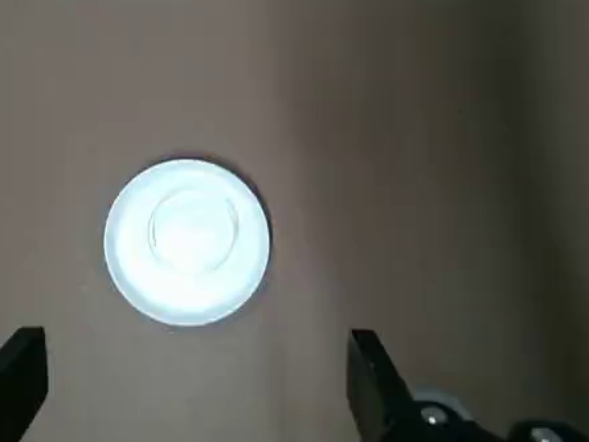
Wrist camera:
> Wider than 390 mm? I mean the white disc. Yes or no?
no
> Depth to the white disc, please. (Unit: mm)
around 587 mm
